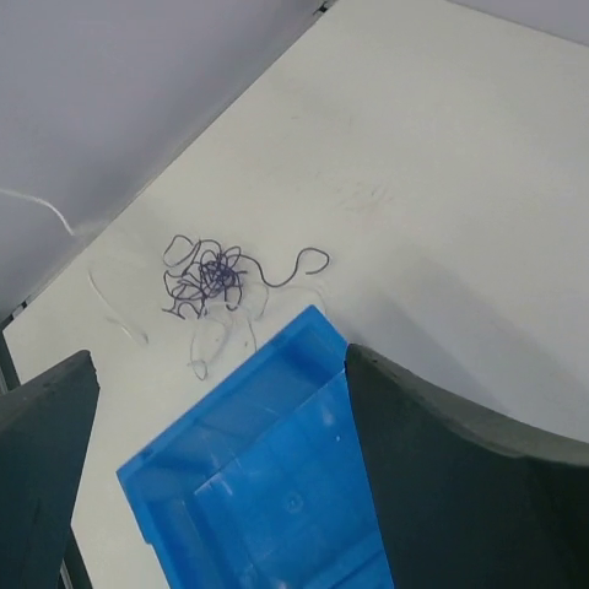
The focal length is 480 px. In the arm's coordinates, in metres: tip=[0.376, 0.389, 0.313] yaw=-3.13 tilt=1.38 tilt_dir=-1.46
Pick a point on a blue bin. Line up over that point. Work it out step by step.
Blue bin: at (250, 496)
Going straight down, the gripper lands at: (390, 472)
Gap right in the picture ≈ -0.124 m
Gap up in the picture ≈ -0.013 m
Picture right, in the arm's axes = (cos(yaw), sin(yaw)) = (cos(-3.13), sin(-3.13)) = (-1.000, -0.012)
Picture up, in the arm's axes = (-sin(yaw), cos(yaw)) = (0.012, -1.000)
Move = gap right · picture right + gap up · picture up = -0.124 · (-1.000, -0.012) + (-0.013) · (0.012, -1.000) = (0.124, 0.014) m
Target = tip + move = (0.376, 0.389) + (0.124, 0.014) = (0.500, 0.403) m
Length of the move = √(0.124² + 0.014²) = 0.125 m
Lined up to begin with (within 0.02 m)? 0.125 ≥ 0.02, so no
